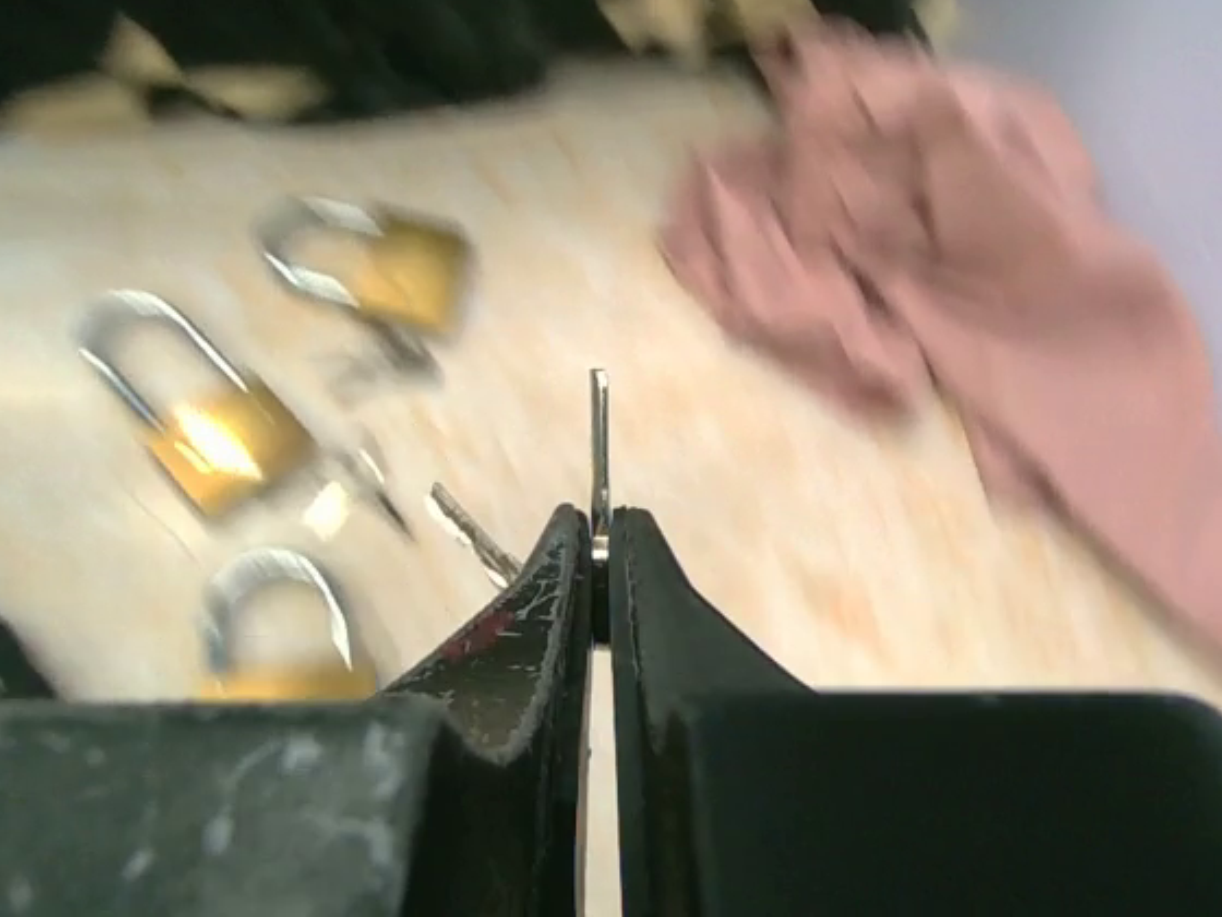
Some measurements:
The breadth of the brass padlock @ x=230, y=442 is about 4.9 cm.
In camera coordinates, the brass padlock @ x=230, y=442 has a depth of 40.6 cm.
